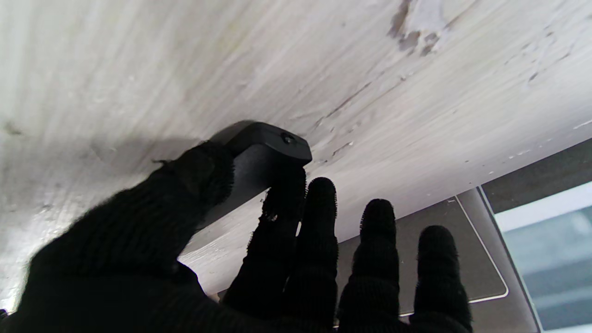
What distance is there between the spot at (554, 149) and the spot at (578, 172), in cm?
6.1 centimetres
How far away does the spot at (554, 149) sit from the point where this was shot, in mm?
307 millimetres
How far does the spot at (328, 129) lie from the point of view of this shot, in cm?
12.4 centimetres
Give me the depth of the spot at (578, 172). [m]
0.324 metres
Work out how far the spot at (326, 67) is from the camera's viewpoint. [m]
0.089 metres
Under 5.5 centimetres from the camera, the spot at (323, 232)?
nope
